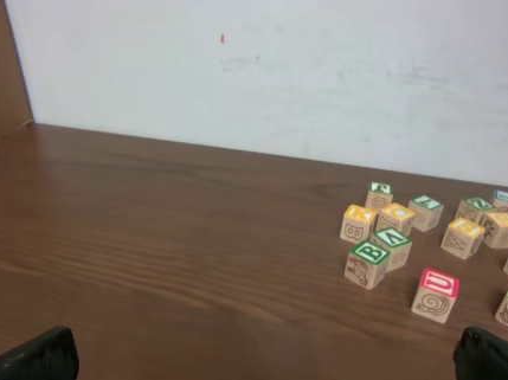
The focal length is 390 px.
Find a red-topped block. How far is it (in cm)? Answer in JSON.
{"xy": [437, 294], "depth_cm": 32.2}
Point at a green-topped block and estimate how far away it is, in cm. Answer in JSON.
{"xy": [367, 263], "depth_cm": 35.3}
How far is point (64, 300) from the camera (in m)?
0.33
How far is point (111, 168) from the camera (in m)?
0.55
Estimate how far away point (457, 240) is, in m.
0.41
